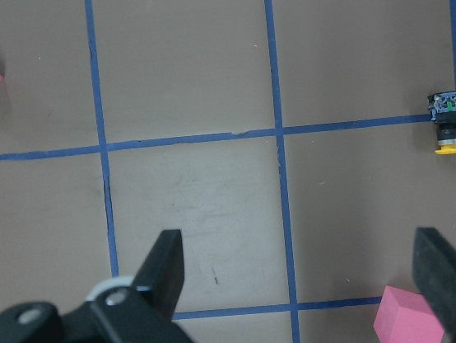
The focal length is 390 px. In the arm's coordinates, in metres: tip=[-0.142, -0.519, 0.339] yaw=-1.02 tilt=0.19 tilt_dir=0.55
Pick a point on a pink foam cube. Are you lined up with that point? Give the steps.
Pink foam cube: pixel (405, 320)
Going straight down, the gripper lands at: (285, 169)
Error right in the picture ≈ 0.140 m
Error up in the picture ≈ -0.180 m
Picture right, in the arm's axes = (cos(yaw), sin(yaw)) = (cos(-1.02), sin(-1.02)) = (0.523, -0.852)
Picture up, in the arm's axes = (-sin(yaw), cos(yaw)) = (0.852, 0.523)
Move = error right × picture right + error up × picture up = 0.140 × (0.523, -0.852) + (-0.180) × (0.852, 0.523) = (-0.080, -0.213) m
Goal = tip + move = (-0.142, -0.519) + (-0.080, -0.213) = (-0.222, -0.732) m
Distance to move = √((-0.080)² + (-0.213)²) = 0.228 m
Lined up (within 0.02 m)? 0.228 ≥ 0.02, so no
